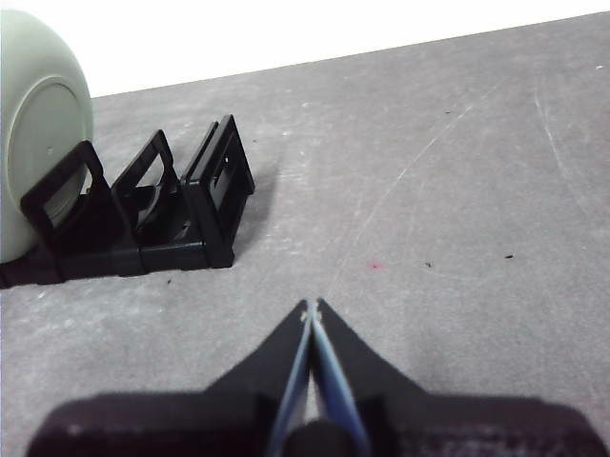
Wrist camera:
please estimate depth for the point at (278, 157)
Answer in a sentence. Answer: I'd estimate 18.6 in.
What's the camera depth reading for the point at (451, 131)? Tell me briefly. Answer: Approximately 17.5 in.
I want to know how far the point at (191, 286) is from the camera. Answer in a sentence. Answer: I'd say 12.8 in.
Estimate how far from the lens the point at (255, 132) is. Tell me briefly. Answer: 21.3 in.
